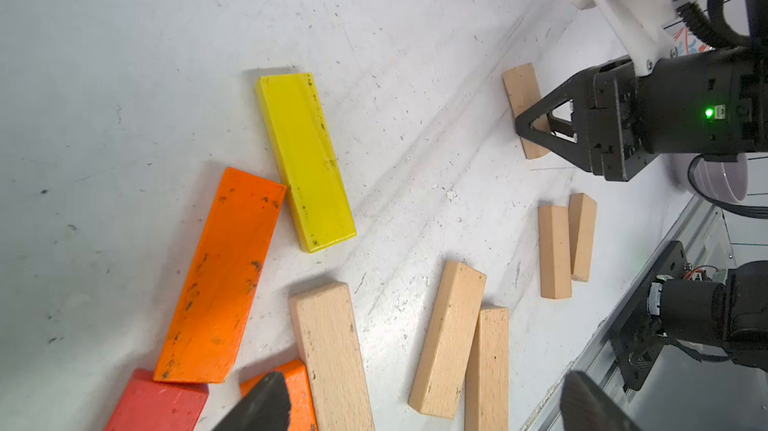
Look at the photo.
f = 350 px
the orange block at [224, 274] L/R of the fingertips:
left
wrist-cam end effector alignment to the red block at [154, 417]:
106 millimetres left; 53 millimetres down
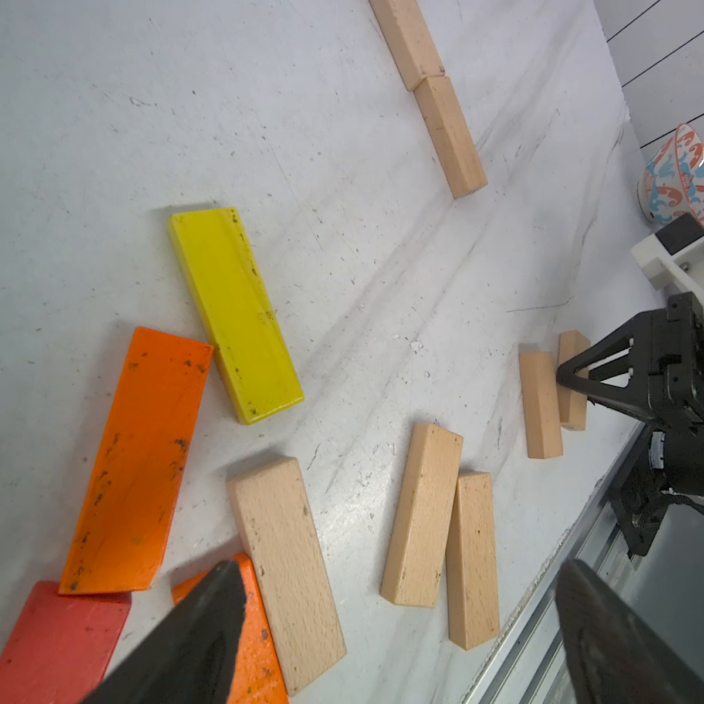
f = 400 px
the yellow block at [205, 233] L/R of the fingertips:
left
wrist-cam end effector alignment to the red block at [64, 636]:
106 millimetres left; 47 millimetres down
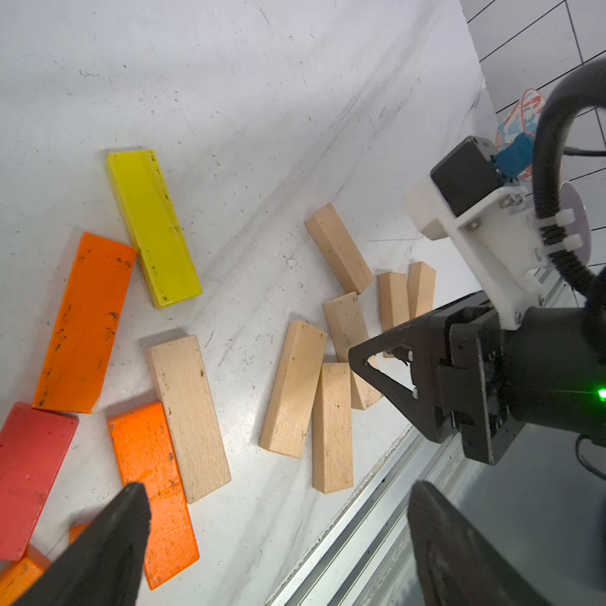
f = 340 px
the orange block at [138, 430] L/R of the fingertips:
left
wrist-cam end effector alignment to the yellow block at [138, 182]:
79 millimetres left; 57 millimetres up
